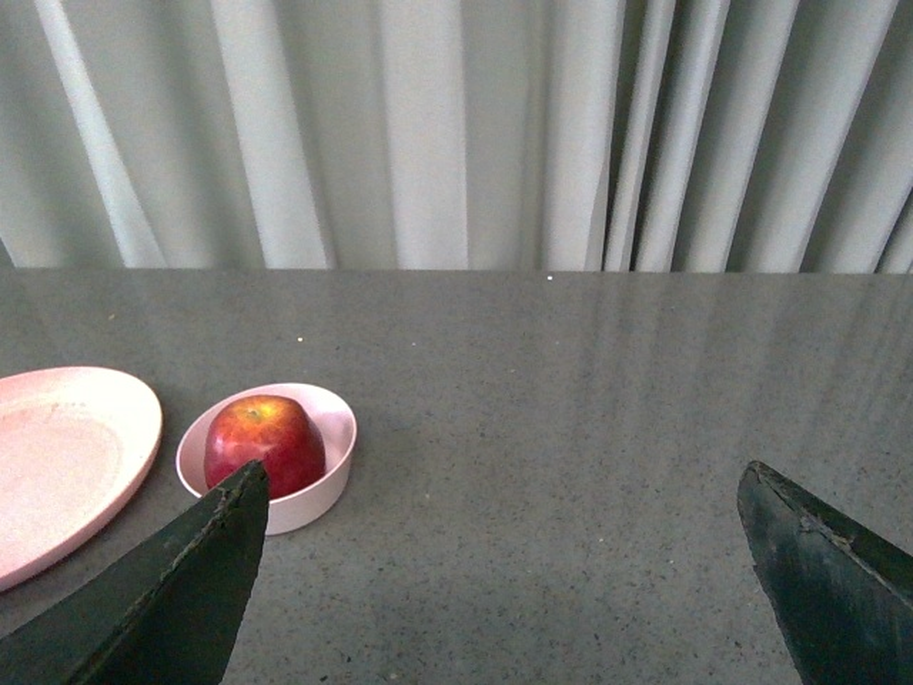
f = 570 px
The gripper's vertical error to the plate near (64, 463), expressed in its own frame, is 21.6 cm down.
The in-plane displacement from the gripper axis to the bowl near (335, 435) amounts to 10.0 cm left and 20.2 cm down.
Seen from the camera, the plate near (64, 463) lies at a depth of 42.3 cm.
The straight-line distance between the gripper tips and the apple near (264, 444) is 28.7 cm.
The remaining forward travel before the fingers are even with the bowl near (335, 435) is 26.3 cm.
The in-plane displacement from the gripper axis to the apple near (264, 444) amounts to 12.9 cm left and 15.9 cm down.
